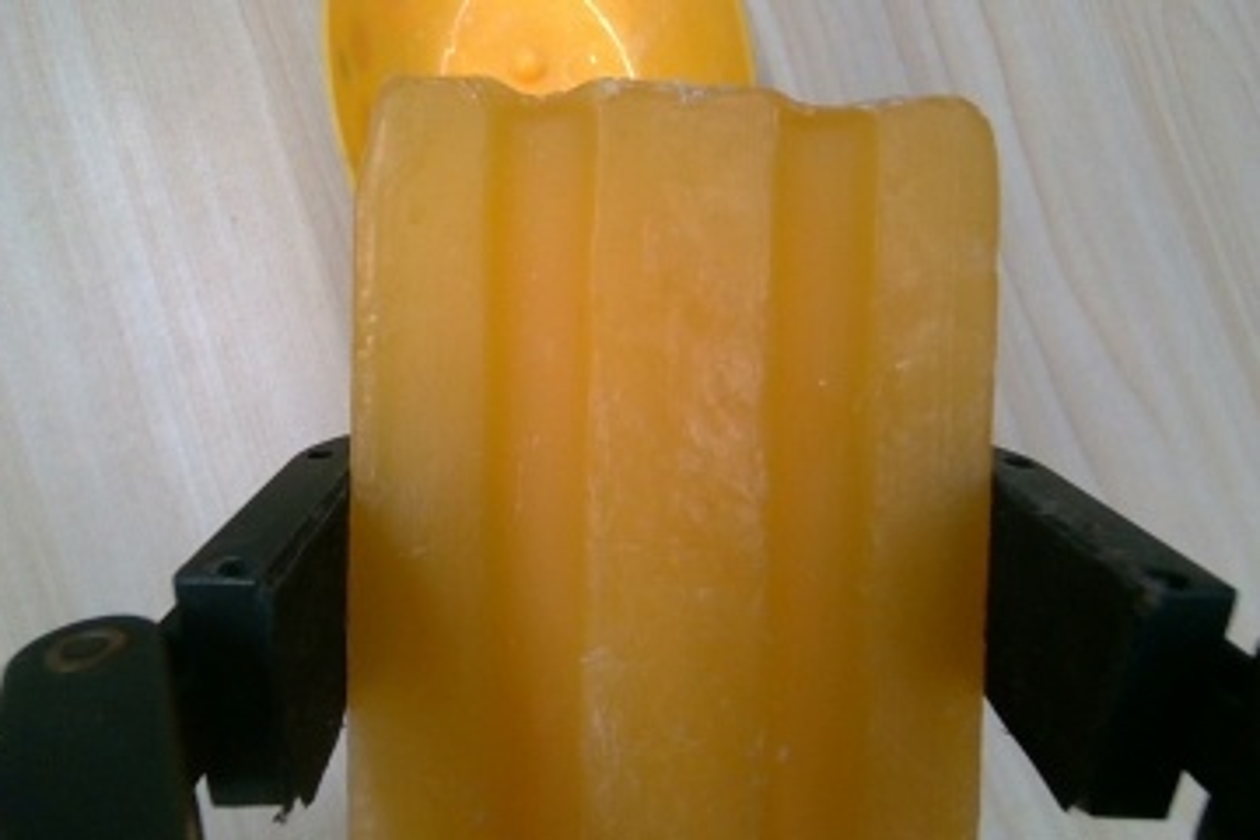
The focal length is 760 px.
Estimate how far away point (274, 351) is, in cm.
18.3
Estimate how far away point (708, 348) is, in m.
0.077
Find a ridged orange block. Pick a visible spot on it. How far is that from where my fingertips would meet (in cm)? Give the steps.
Where the fingertips would meet: at (639, 478), depth: about 11.2 cm
Ridged orange block: at (677, 474), depth: about 7.7 cm
Forward = object depth - fingertip depth = 7.7 - 11.2 = -3.5 cm
Right of the fingertips: about 0.1 cm
Down from the fingertips: about -0.3 cm
Distance = sqrt(forward^2 + right^2 + down^2) = sqrt((-3.5)^2 + 0.1^2 + (-0.3)^2) = 3.5 cm
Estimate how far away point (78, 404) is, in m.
0.180
